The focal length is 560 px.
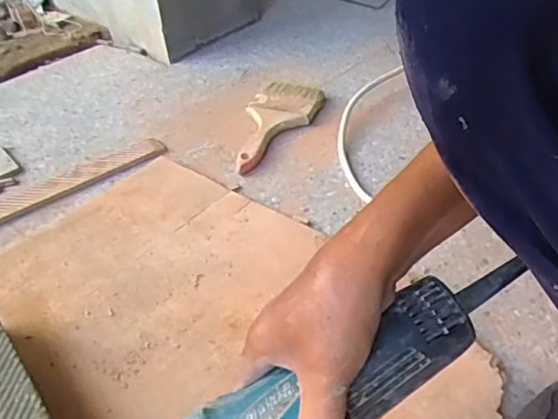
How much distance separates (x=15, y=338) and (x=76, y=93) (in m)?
0.47

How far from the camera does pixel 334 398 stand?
31.8 cm

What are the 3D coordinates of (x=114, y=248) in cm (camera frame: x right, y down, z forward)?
(-17.9, 4.2, 62.6)

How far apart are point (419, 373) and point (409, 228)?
91mm

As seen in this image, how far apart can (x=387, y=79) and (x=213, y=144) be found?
0.29 metres

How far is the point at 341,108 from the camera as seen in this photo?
834 millimetres

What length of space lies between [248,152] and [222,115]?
0.13 m

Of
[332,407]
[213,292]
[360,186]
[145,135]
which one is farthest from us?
[145,135]

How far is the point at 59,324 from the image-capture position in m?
0.56

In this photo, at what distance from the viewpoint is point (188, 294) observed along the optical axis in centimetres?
57.6

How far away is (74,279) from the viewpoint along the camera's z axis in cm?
59.4

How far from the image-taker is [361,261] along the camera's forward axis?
1.069 feet

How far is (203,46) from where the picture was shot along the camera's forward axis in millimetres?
989

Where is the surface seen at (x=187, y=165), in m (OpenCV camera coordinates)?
(-0.120, -0.058, 0.743)

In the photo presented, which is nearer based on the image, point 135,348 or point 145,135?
point 135,348

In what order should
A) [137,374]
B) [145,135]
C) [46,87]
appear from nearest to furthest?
[137,374] → [145,135] → [46,87]

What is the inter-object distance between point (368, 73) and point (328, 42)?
0.406ft

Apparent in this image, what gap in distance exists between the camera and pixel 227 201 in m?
0.67

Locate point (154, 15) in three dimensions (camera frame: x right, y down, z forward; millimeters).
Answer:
(-202, -315, 905)

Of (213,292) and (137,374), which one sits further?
(213,292)

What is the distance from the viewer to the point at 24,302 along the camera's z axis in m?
0.57

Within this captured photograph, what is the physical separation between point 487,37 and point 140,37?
0.89 metres

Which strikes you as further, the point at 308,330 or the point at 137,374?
the point at 137,374
